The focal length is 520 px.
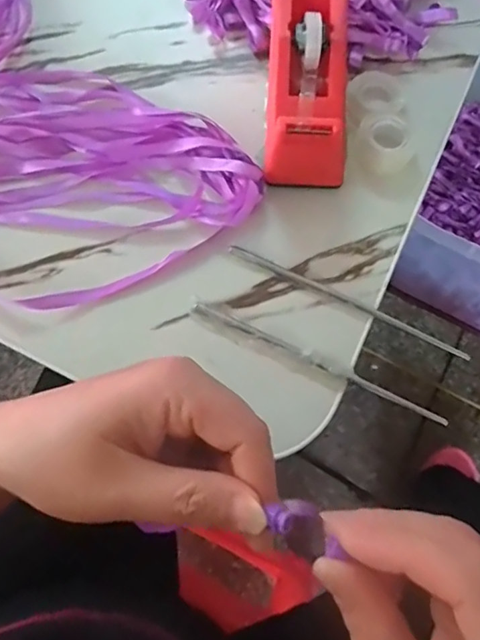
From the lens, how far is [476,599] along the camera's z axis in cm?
15.9

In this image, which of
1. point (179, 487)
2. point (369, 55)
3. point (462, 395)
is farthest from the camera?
point (462, 395)

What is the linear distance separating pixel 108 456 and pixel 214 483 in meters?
0.039

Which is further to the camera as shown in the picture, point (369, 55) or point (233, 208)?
point (369, 55)

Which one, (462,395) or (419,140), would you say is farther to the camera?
(462,395)

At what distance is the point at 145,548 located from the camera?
513 mm

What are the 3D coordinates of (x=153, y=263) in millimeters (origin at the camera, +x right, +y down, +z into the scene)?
(-62, -42, 385)

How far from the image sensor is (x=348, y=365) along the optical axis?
0.358 metres

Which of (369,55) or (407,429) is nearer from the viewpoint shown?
(369,55)

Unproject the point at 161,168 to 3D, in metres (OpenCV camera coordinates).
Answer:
(-0.062, -0.120, 0.403)

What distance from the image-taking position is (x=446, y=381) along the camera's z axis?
108.7 cm

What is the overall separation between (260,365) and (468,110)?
708 mm

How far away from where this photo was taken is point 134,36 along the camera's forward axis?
0.451 meters

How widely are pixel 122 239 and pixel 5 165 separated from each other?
4.37 inches

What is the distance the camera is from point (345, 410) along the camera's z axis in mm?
1069

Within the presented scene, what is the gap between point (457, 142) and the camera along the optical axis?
0.781m

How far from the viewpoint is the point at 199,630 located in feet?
1.714

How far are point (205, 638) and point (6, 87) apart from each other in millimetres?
515

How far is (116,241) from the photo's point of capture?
0.393 meters

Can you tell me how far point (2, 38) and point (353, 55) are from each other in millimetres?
311

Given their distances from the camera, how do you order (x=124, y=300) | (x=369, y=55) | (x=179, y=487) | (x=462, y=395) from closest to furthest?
1. (x=179, y=487)
2. (x=124, y=300)
3. (x=369, y=55)
4. (x=462, y=395)

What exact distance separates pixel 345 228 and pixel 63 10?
0.334 metres

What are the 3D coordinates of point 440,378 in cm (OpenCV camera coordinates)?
(41.9, 12.0, 109.1)
